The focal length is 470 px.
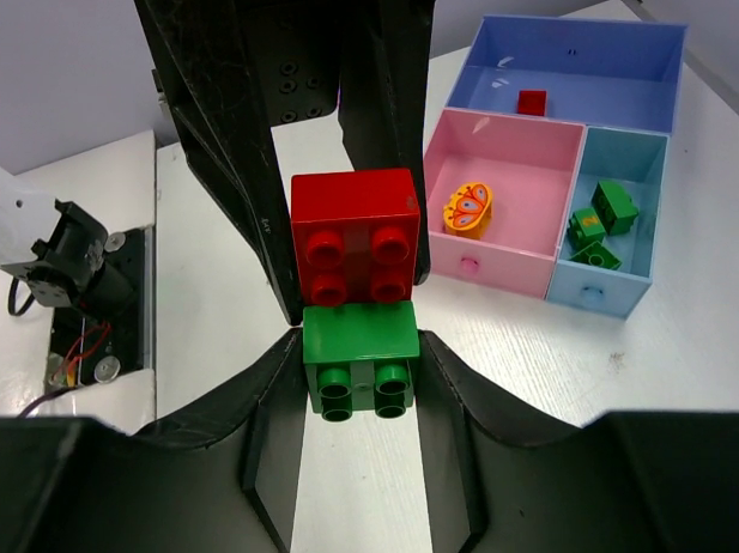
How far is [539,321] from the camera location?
1.478 ft

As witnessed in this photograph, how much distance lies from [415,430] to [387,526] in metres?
0.081

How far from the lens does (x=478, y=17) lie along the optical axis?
0.680 meters

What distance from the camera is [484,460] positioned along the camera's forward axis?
0.062 metres

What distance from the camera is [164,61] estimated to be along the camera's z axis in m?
0.130

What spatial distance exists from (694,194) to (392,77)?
1.604 ft

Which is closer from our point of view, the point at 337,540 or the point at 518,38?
the point at 337,540

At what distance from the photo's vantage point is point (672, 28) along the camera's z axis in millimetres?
513

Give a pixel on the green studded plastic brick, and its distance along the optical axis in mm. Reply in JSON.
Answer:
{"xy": [359, 369], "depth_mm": 128}

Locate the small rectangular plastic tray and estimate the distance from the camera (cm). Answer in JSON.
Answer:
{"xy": [497, 275], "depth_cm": 45.3}

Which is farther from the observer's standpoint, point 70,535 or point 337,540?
point 337,540

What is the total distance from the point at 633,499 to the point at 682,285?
49.2cm

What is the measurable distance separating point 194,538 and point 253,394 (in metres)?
0.034

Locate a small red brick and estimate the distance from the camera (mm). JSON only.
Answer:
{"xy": [533, 102], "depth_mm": 564}

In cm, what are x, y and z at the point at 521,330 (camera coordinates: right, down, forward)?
(14.4, 5.1, 44.9)

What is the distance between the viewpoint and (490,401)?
0.287ft

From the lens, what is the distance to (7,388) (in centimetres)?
51.8

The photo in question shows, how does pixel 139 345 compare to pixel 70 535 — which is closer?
pixel 70 535

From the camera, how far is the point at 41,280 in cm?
42.4

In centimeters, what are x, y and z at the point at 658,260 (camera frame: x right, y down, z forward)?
(28.1, -1.6, 45.9)
